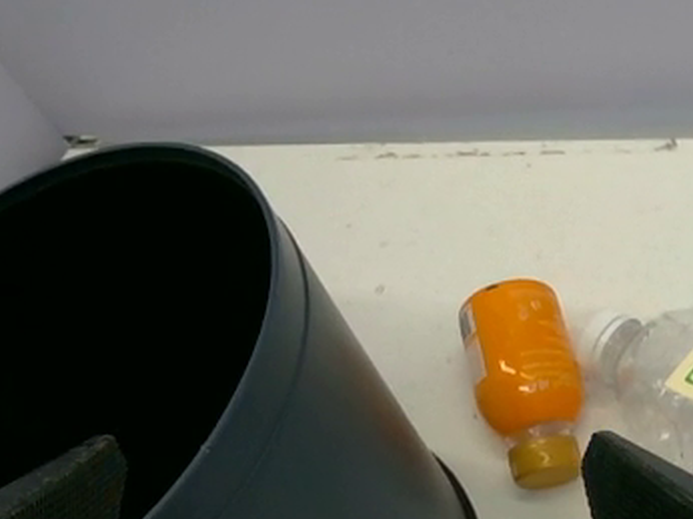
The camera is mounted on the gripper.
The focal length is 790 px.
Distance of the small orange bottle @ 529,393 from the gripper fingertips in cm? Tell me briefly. The small orange bottle @ 529,393 lies roughly 30.9 centimetres from the fingertips.
